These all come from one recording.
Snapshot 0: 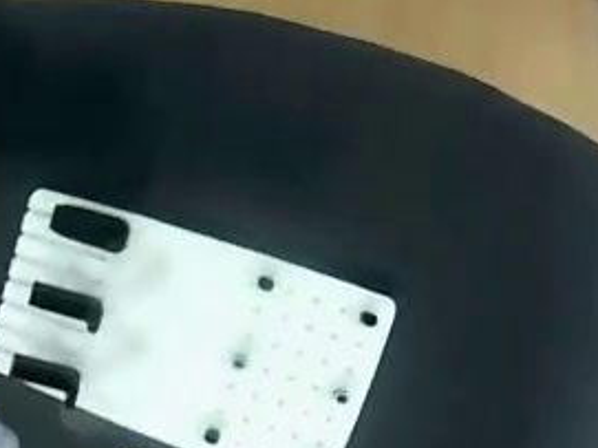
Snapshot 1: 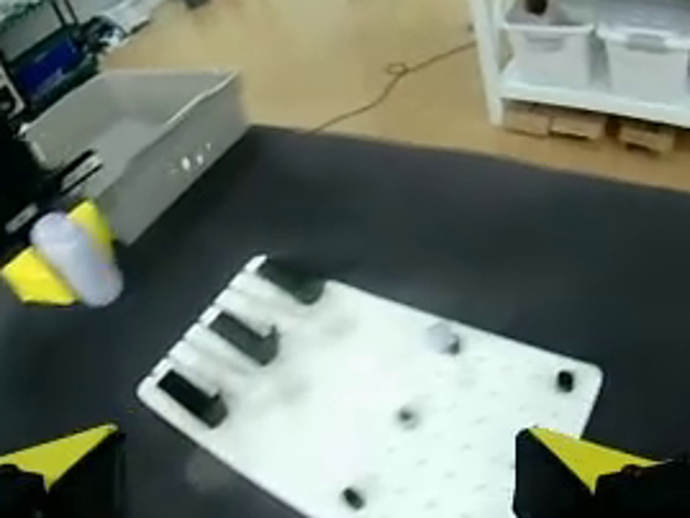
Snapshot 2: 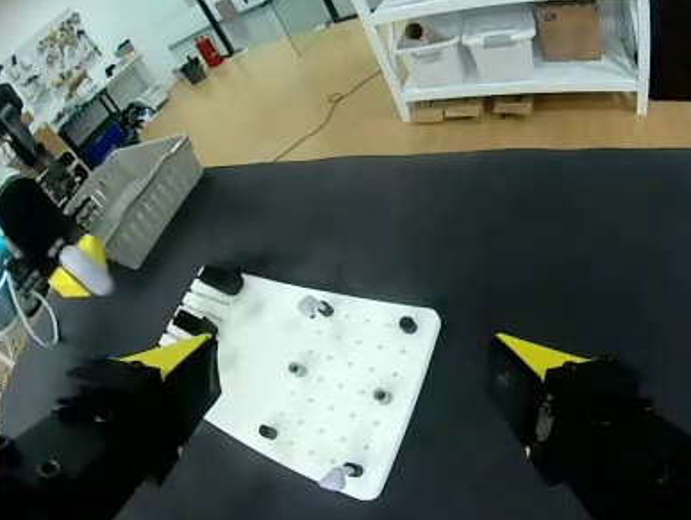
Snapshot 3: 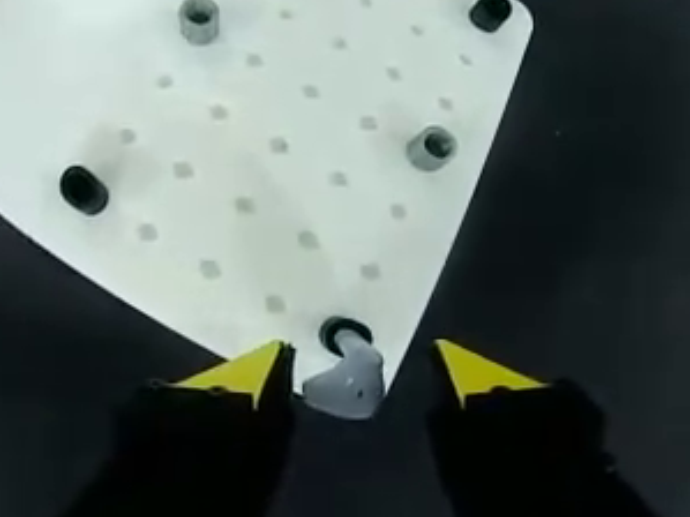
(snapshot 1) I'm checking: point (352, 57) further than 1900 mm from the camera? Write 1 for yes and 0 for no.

1

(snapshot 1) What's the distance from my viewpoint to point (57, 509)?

72 mm

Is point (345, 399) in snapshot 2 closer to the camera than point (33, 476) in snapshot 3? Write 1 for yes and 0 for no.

0

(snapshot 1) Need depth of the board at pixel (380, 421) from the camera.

329 mm

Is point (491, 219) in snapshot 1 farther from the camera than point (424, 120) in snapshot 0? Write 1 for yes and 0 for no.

1

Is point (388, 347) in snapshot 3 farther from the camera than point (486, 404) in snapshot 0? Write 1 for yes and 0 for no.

0

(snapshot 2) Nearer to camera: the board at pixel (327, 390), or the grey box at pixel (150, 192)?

the board

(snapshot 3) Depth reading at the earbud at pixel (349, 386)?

108 mm

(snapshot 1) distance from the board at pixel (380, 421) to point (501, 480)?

85 mm

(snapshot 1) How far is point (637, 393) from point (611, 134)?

1583 mm

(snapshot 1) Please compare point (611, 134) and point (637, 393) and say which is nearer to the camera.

point (637, 393)

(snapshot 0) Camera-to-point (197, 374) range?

323 mm

